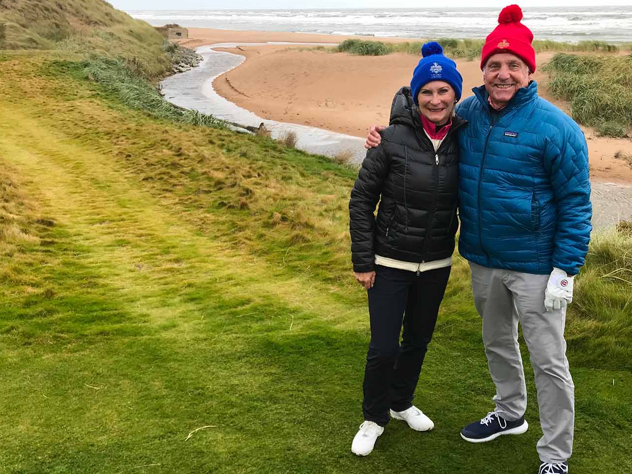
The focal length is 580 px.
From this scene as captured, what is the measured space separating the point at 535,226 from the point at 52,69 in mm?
19350

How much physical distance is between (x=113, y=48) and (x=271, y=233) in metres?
26.6

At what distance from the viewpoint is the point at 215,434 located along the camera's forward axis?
124 inches

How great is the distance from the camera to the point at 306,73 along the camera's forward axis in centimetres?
2716

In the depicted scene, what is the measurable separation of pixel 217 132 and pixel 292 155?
7.18 feet

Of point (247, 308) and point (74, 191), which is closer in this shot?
point (247, 308)

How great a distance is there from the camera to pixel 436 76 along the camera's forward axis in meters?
2.64

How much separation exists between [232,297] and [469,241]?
2.94 m

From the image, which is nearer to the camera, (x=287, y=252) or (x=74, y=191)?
(x=287, y=252)

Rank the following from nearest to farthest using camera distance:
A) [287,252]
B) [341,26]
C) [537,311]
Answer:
[537,311], [287,252], [341,26]

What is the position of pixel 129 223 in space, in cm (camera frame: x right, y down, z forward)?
(-233, -17, 735)

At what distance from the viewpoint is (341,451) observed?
9.88 ft

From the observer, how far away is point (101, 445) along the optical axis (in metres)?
3.06

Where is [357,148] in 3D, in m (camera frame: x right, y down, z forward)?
(1.10, -2.35, 15.47)

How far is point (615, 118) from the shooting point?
1743 cm

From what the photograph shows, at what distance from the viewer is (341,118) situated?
19524 millimetres

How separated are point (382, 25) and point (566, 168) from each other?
75500 millimetres

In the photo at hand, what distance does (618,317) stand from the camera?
4.37 m

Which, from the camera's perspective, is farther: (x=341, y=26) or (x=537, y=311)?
(x=341, y=26)

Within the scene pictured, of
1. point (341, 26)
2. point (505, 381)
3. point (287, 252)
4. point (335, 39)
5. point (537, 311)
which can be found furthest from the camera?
point (341, 26)

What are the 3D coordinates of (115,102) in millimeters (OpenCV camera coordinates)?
(-5458, -3674, 16113)

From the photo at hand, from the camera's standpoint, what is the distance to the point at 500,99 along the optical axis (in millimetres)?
2573

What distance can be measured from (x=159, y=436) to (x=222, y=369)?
82 centimetres
